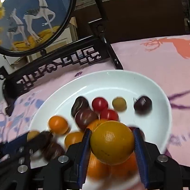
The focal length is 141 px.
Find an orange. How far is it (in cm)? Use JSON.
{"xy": [112, 145], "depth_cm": 10.3}
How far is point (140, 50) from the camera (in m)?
0.42
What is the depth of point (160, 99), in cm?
21.6
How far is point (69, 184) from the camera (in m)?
0.06
